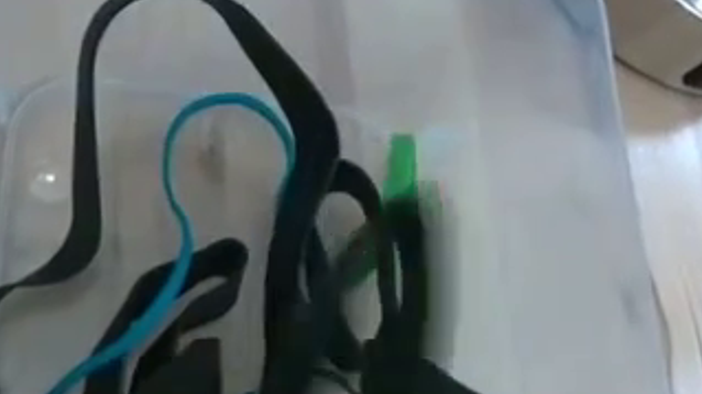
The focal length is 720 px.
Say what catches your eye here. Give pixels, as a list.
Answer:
- green band [401, 168]

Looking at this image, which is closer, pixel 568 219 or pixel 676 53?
pixel 568 219

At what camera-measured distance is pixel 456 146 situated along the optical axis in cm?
24.5

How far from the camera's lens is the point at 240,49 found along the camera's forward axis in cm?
22.0

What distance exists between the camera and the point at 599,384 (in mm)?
233

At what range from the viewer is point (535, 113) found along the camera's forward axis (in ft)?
0.862

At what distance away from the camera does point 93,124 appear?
0.200 meters

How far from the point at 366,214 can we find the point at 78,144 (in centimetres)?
8.3

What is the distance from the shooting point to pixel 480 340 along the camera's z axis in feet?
0.732

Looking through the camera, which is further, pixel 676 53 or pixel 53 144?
pixel 676 53

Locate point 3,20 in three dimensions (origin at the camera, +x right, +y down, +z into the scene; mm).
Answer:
(-102, -52, 202)

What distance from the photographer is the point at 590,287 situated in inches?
9.65

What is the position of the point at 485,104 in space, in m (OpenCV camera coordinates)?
(0.044, -0.031, 0.256)

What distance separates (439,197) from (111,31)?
114 mm

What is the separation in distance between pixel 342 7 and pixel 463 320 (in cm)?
11.0

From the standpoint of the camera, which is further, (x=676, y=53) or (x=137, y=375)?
(x=676, y=53)

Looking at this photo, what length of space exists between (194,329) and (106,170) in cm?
5.5

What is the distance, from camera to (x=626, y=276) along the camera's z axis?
252 millimetres
